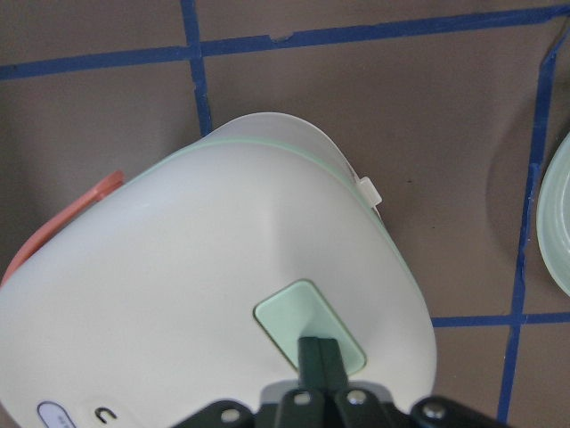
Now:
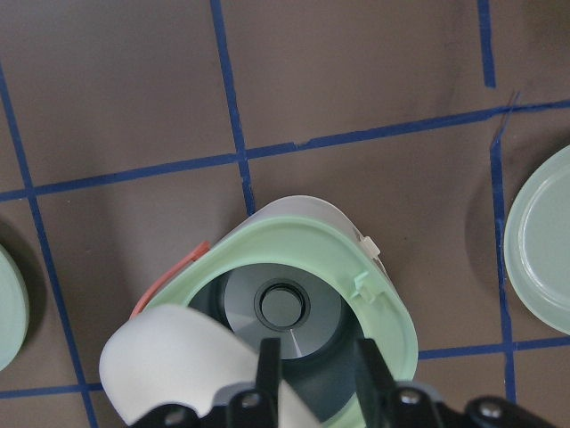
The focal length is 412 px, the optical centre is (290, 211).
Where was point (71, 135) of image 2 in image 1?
out of view
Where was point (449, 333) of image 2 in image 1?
[448, 301]
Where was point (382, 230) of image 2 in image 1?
[381, 168]
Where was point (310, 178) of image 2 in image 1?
[290, 89]
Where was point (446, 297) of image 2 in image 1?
[452, 258]
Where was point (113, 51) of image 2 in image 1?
out of view
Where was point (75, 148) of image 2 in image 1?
out of view
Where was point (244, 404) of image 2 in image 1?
on the gripper
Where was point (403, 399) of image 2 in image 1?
on the gripper
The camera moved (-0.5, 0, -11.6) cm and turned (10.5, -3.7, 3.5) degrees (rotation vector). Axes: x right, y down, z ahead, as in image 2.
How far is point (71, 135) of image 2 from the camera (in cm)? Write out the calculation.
Same point in image 1: out of view, so can't triangulate
Depth ≈ 45.7 cm
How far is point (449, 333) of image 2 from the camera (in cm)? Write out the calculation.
Same point in image 1: (448, 301)
Lens distortion: small
Without the rotation = (448, 301) rotated by (-10.5, 3.7, -3.5) degrees = (498, 376)
Disparity in x = 498 - 449 = 49 px
Pixels from centre = 498 - 290 = 208 px
Depth = (focal length · move right - pixels from centre · move ahead) / disparity = (412 · (-0.5) - 208 · (-11.6)) / 49 = (-206 - (-2412.8)) / 49 = 2206.8 / 49 = 45.0 cm
